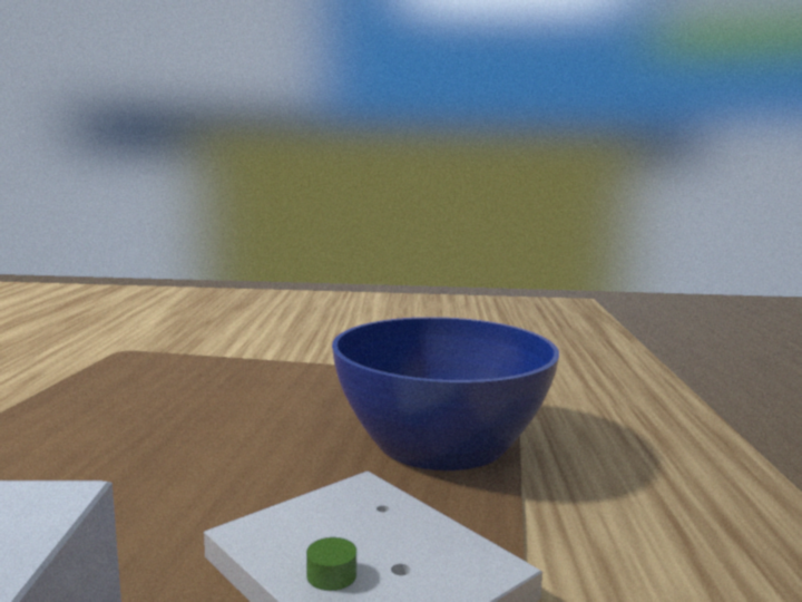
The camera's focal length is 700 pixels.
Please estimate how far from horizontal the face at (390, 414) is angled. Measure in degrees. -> 69 degrees
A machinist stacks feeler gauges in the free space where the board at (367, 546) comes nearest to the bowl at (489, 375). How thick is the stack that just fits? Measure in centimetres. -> 1.8 centimetres
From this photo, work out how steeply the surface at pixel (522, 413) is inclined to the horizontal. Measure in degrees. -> 68 degrees
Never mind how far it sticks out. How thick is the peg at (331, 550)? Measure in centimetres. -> 1.4 centimetres
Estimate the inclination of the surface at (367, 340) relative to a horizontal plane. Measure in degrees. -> 78 degrees
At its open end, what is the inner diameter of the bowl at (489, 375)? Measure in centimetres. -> 8.9 centimetres
